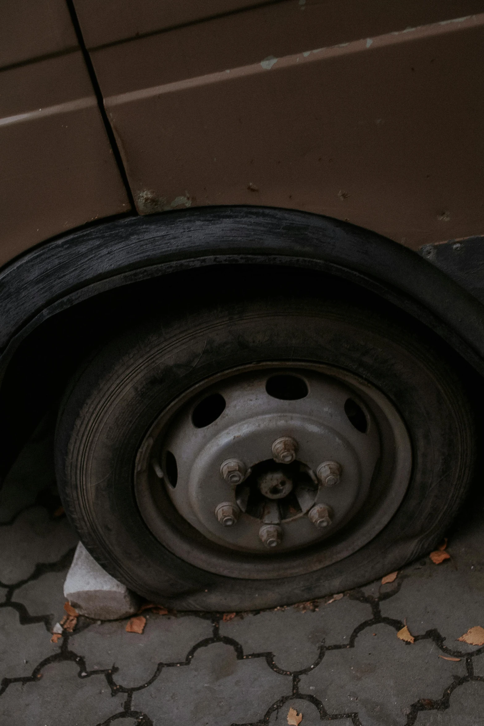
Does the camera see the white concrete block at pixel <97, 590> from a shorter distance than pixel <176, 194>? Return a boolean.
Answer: false
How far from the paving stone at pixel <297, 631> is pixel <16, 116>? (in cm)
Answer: 86 centimetres or so.
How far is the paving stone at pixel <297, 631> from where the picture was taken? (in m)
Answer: About 1.24 metres from the camera.
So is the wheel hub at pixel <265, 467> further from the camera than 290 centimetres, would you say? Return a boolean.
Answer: false
